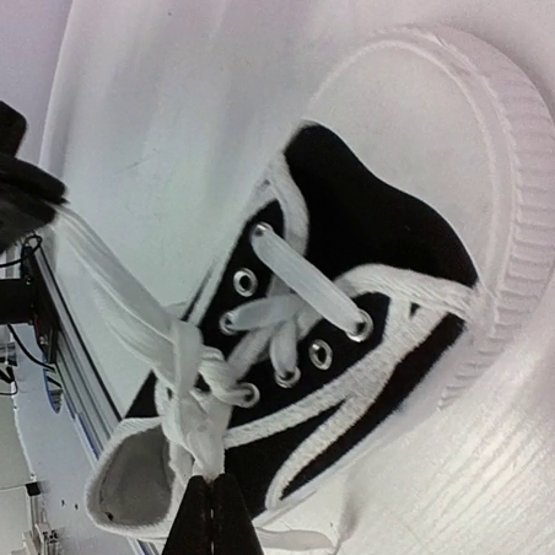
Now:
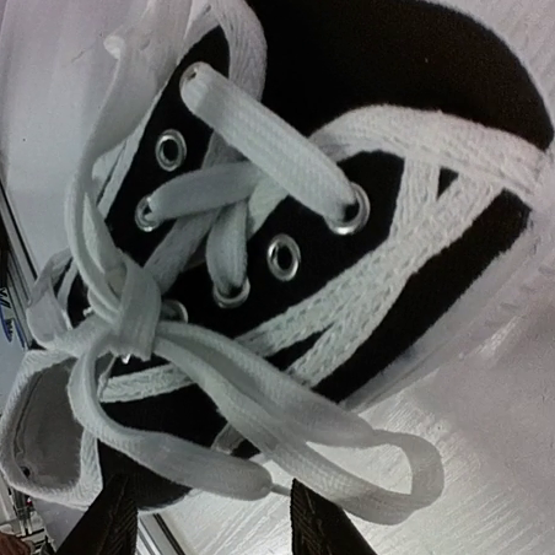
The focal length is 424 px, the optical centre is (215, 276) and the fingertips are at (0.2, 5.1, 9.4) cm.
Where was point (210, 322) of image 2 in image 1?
[273, 396]
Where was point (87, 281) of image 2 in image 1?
[183, 370]
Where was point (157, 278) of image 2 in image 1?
[236, 368]
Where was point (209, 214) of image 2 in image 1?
[272, 326]
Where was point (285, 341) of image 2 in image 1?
[323, 406]
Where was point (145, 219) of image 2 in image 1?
[227, 327]
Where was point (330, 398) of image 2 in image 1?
[351, 441]
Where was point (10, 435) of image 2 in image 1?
[97, 486]
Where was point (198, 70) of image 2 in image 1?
[263, 230]
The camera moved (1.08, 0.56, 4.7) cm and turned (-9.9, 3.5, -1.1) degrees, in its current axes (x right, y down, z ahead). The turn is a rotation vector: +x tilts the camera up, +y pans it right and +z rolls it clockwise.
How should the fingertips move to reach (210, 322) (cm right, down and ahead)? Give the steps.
In image 1: (273, 396)
Lens distortion: too large to triangulate
Estimated depth ≈ 8.7 cm
Right of the camera = (x − centre x) × depth ÷ focal length = (210 − 215) × 8.7 ÷ 424 = -0.1 cm
Down from the camera = (y − centre y) × depth ÷ focal length = (322 − 276) × 8.7 ÷ 424 = 0.9 cm
Offset = (right, down, depth) − fingertips = (-0.1, 0.9, 8.7) − (0.2, 5.1, 9.4) = (-0.3, -4.2, -0.7) cm
Between the fingers? no
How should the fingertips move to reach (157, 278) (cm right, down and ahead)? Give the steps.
In image 1: (236, 368)
Lens distortion: small
With the camera's turn undone = (236, 368) rotated by (9.9, -3.5, 1.1) degrees = (209, 293)
Shift in x = 209 − 157 = 52 px
Pixels from centre = 209 − 215 = -6 px
Depth = (focal length × move right − pixels from centre × move ahead) ÷ shift = (424 × 1.08 − (-6) × 4.7) ÷ 52 = (457.92 − (-28.2)) ÷ 52 = 486.12 ÷ 52 = 9.3 cm
Right of the camera = (x − centre x) × depth ÷ focal length = (157 − 215) × 9.3 ÷ 424 = -1.3 cm
Down from the camera = (y − centre y) × depth ÷ focal length = (278 − 276) × 9.3 ÷ 424 = 0.0 cm
Offset = (right, down, depth) − fingertips = (-1.3, 0.0, 9.3) − (0.2, 5.1, 9.4) = (-1.5, -5.1, -0.1) cm
Between the fingers? no
